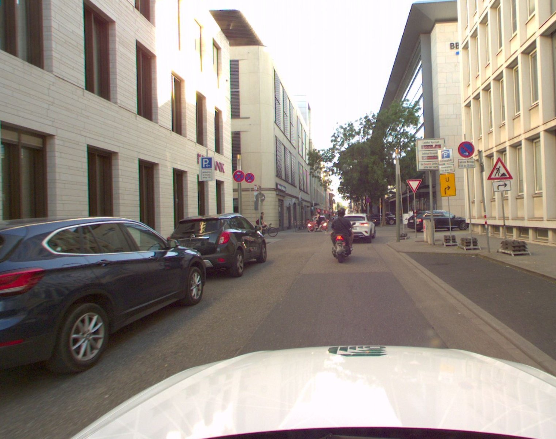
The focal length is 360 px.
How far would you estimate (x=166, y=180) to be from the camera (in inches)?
601

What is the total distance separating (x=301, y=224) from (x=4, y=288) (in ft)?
124

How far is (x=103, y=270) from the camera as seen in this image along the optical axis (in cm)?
454

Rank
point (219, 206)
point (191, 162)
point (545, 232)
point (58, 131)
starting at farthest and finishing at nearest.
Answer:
point (219, 206), point (191, 162), point (545, 232), point (58, 131)

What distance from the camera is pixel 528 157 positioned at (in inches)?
453

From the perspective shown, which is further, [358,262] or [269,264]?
[269,264]

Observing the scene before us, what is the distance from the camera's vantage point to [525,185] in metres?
11.6

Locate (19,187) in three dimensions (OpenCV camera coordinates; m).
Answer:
(-5.60, -0.72, 9.37)

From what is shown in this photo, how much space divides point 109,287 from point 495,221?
15.3 m

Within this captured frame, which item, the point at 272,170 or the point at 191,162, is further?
the point at 272,170

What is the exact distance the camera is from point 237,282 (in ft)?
28.7

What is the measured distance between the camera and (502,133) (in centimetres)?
1381

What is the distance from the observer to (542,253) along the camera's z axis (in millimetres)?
8854

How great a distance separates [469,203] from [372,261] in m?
10.6

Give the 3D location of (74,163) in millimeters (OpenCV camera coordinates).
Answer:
(-5102, -1452, 10570)

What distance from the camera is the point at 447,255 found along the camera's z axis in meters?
10.8

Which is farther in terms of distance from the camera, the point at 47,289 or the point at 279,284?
the point at 279,284

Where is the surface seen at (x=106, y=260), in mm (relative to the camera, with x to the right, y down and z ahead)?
(-1919, 463, 4678)

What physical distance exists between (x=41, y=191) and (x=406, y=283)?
8.93 m

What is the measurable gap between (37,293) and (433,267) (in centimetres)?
816

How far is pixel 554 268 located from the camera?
6.84 meters

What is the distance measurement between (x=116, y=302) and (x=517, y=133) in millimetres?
14417

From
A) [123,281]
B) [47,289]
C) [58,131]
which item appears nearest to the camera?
[47,289]
